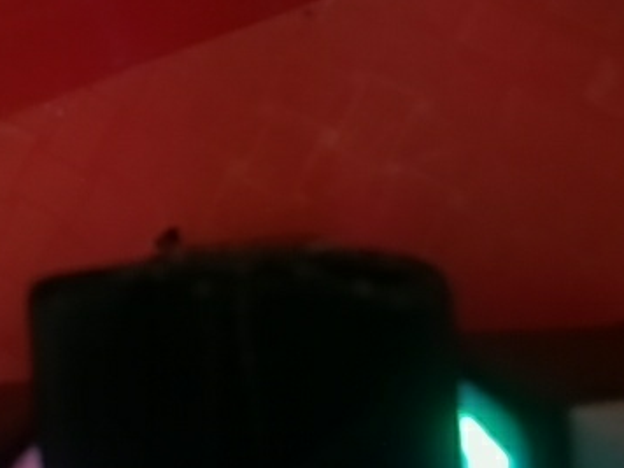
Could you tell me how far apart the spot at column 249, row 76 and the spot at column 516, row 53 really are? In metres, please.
Best guess: 0.033 metres.
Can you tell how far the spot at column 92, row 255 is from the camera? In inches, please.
2.9 inches or so.
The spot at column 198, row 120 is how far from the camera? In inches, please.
2.9 inches or so.
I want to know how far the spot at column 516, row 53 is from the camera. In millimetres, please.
Roughly 73 millimetres.
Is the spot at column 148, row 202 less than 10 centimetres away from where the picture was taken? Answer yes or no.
Yes
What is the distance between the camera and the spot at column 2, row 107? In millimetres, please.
I'd say 72 millimetres.
